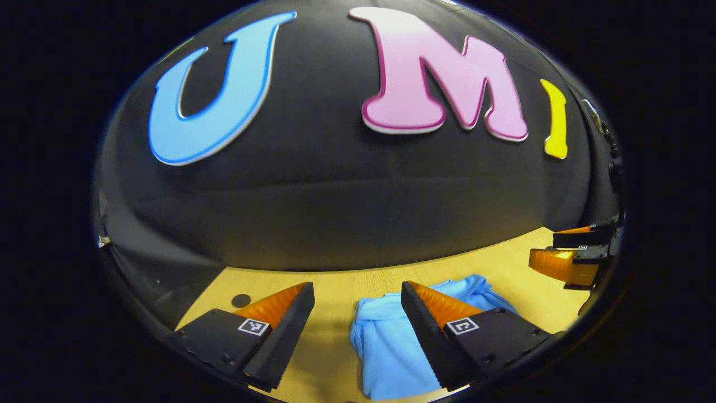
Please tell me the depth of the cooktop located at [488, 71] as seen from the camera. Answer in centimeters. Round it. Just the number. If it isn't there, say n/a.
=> n/a
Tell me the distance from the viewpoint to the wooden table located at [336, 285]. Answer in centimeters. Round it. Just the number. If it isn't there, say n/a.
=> 36
